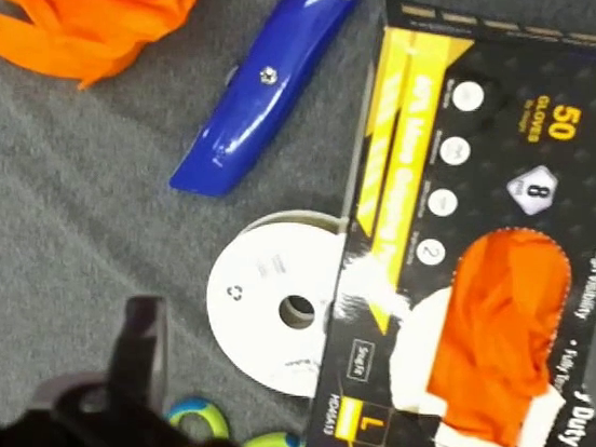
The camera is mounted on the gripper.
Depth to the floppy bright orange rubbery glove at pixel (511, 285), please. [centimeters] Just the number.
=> 31.4
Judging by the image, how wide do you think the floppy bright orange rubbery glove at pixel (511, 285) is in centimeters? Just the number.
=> 4.3
